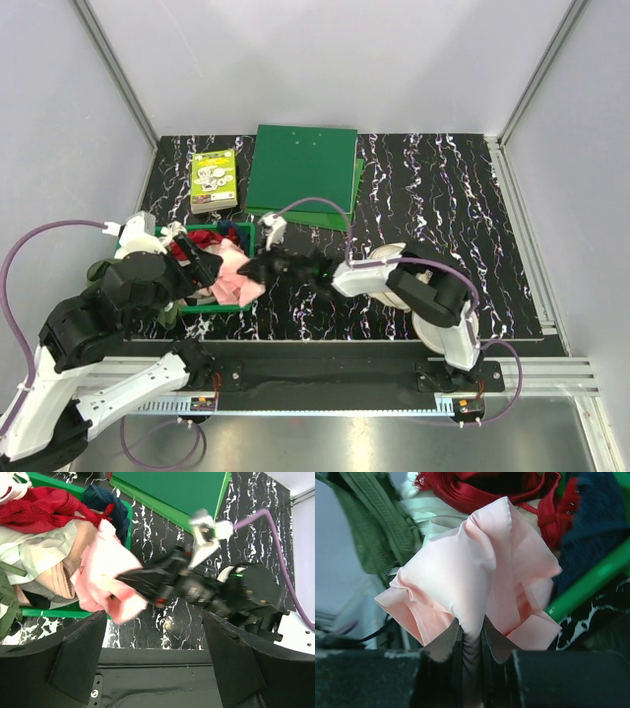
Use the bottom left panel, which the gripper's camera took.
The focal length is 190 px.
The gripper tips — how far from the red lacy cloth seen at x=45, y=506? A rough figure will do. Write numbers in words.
nine inches

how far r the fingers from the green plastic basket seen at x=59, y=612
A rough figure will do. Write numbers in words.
nine inches

